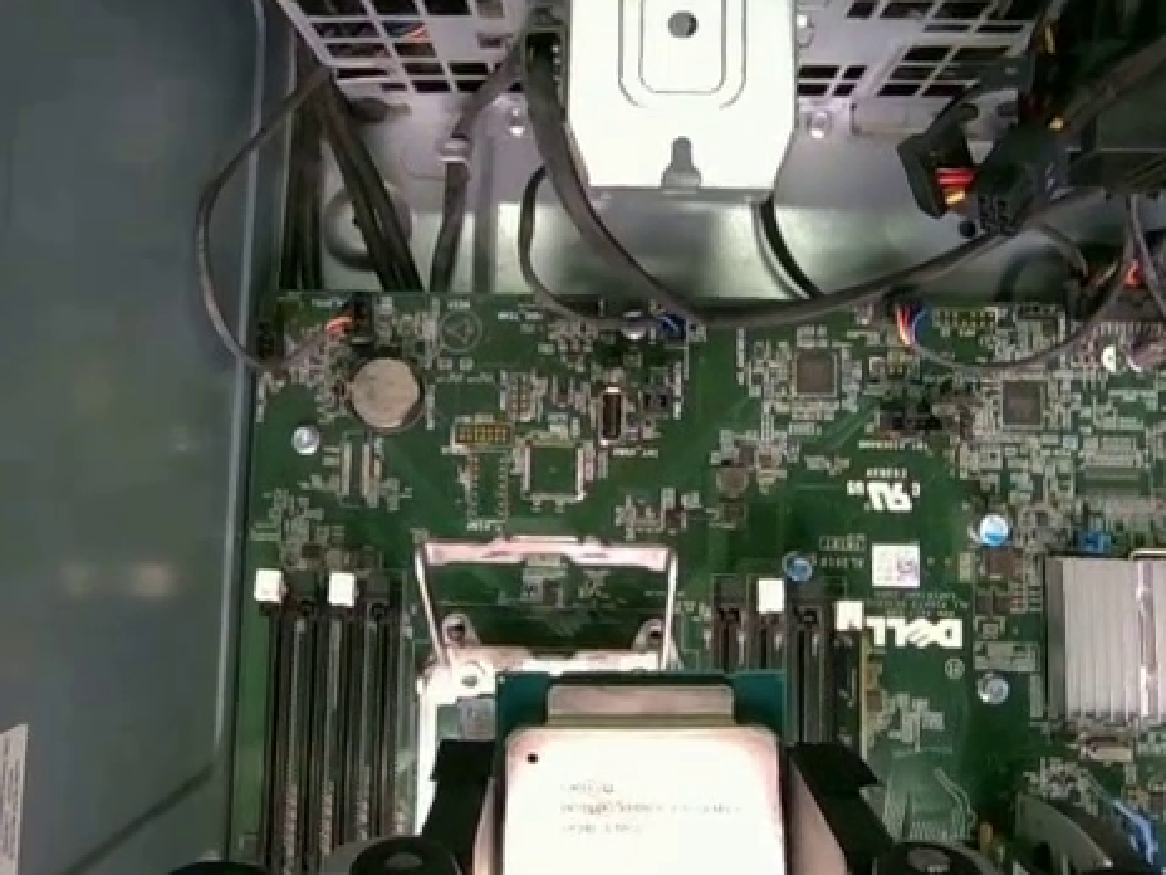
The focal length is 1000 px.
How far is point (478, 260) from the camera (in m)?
0.31
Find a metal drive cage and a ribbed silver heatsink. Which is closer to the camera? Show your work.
Metal drive cage: at (687, 13), depth ≈ 21.5 cm
Ribbed silver heatsink: at (1144, 637), depth ≈ 26.3 cm
Compare the depths: 21.5 < 26.3
Closer: metal drive cage
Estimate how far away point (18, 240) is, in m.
0.17
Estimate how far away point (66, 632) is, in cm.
19.7
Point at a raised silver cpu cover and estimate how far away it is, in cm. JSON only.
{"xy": [549, 554], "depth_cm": 28.2}
